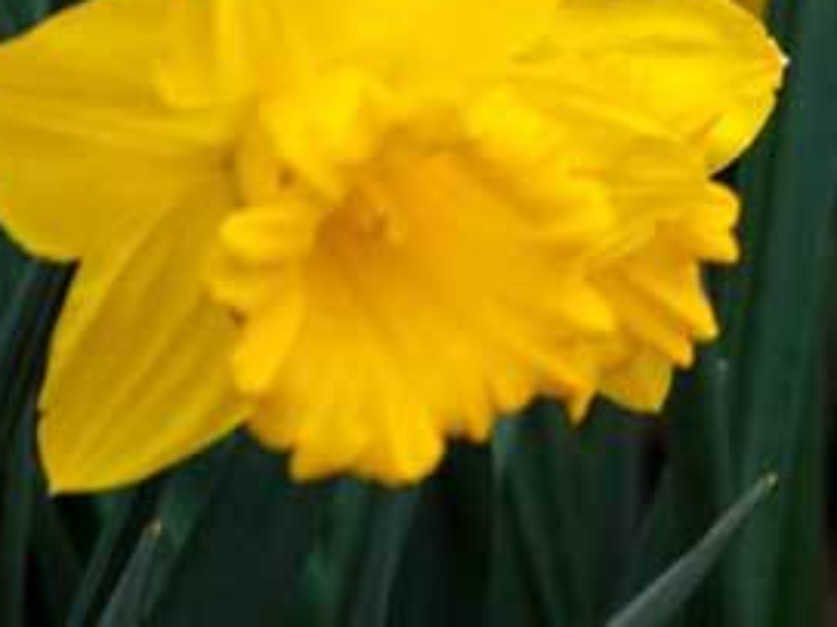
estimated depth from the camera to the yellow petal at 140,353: 0.57 metres.
